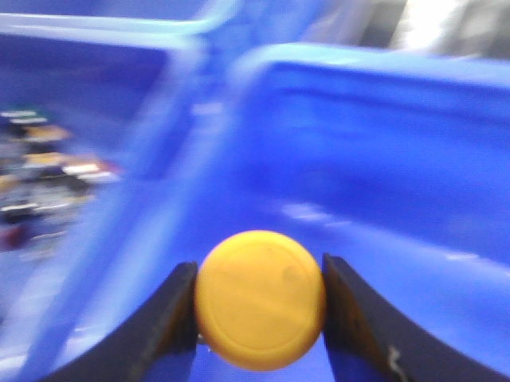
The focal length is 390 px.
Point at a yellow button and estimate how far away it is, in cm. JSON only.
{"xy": [260, 294], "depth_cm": 9.8}
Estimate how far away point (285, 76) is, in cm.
25.1
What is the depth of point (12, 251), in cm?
43.5
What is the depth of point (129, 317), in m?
0.084
